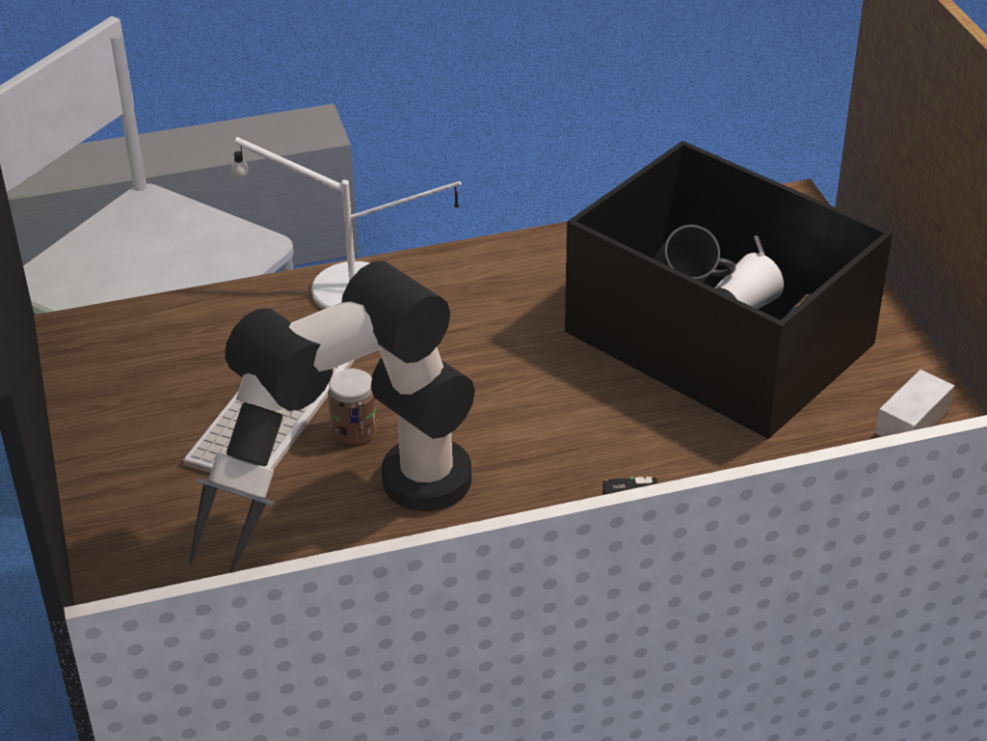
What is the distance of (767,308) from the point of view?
2961 mm

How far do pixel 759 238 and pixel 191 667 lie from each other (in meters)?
1.15

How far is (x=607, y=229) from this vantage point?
2.87m

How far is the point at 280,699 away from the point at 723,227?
43.87 inches

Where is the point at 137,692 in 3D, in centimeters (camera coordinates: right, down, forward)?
(-45.8, 41.4, 231.0)

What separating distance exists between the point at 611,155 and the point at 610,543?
240.9 cm

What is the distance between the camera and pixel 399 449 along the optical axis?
2.61 meters

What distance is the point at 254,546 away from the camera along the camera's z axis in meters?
2.56

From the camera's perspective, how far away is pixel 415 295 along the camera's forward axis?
7.746 feet

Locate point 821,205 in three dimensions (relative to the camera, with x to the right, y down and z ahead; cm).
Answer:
(51.4, -25.9, 280.9)

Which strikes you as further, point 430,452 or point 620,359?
point 620,359

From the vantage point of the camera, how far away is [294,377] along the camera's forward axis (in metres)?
2.37

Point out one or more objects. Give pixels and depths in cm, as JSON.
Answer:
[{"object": "cup", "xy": [754, 281], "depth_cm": 281.3}, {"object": "box", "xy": [916, 405], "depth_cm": 270.0}]

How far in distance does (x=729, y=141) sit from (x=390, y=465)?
2324mm

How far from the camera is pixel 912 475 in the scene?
8.086 feet

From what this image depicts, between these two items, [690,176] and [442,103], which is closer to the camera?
[690,176]

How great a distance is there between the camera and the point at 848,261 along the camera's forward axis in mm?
2829

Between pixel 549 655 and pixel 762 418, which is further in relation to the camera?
pixel 762 418
